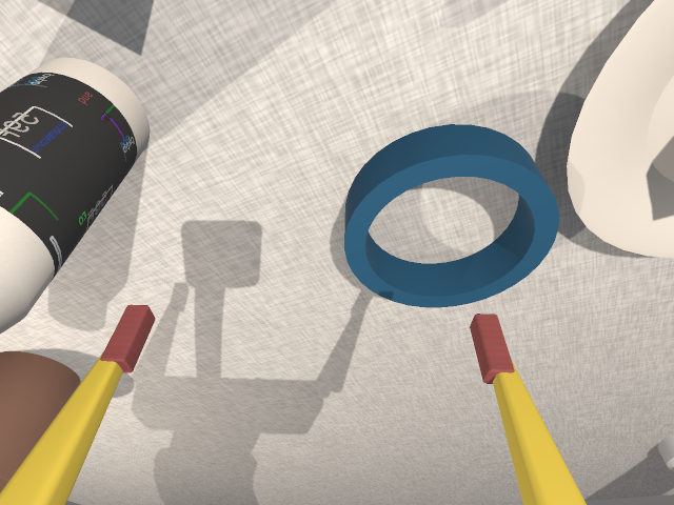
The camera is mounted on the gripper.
Aligning the TCP with the mug requires a shift to the left.
The lateral correction needed for the roll of tape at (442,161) is to the right.
The approach depth from the fingertips to the surface at (652,231) is about 7.4 cm.
In the left-right direction, the surface at (133,189) is displaced from the claw by 9.6 cm to the left.
The forward distance from the fingertips along the tool axis to the mug is 5.2 cm.
To center on the surface at (652,231), the arm must translate right.
